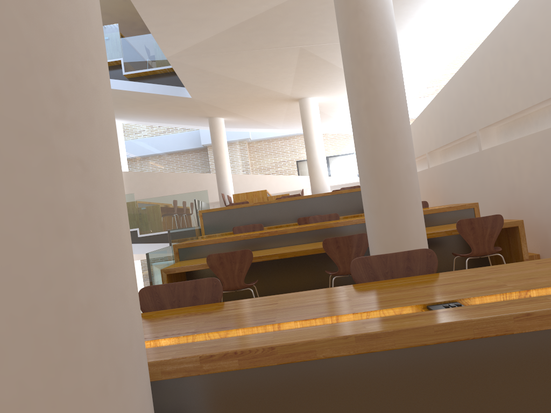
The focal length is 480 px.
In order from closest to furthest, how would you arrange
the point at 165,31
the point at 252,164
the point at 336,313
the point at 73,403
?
1. the point at 73,403
2. the point at 336,313
3. the point at 165,31
4. the point at 252,164

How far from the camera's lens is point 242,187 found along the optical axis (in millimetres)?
14844

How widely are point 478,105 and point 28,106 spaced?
5893 mm

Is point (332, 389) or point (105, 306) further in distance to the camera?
point (332, 389)

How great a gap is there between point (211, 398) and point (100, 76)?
0.80 m

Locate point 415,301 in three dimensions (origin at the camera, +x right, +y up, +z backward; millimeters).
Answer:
(427, -290, -1459)

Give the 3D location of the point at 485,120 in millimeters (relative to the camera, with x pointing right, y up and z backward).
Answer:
(2499, 1027, -5675)

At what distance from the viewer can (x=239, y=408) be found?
1194 millimetres

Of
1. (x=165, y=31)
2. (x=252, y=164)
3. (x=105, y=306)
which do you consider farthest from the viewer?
(x=252, y=164)

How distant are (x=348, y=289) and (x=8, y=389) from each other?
1283 mm

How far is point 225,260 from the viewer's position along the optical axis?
12.9 ft

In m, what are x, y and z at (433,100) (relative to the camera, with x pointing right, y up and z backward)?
(2.46, 1.64, -7.40)

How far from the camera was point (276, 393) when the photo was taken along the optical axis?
1.19m

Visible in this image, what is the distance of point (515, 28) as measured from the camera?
472 cm

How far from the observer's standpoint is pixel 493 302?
1.31m

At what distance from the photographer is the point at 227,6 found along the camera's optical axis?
5.50 metres

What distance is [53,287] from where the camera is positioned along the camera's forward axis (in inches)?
31.4

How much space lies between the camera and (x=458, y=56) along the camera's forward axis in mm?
6532

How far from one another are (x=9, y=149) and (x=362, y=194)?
9.90 feet

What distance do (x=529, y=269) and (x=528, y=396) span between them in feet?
2.22

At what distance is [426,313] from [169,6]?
497 centimetres

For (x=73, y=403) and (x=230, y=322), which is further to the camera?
(x=230, y=322)

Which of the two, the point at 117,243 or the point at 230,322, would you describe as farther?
the point at 230,322
